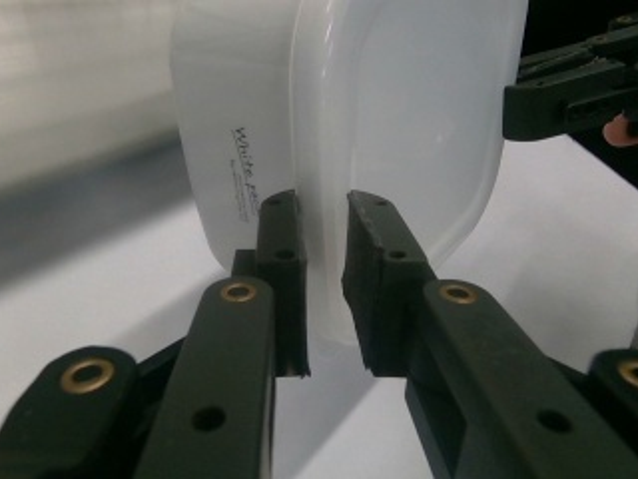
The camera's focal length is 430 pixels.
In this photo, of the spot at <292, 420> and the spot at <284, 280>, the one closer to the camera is the spot at <284, 280>.
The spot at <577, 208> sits 0.409 m from the camera.
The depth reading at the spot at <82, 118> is 0.236 m.
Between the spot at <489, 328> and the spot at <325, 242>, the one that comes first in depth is the spot at <489, 328>.
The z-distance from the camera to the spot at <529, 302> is 0.314 m.
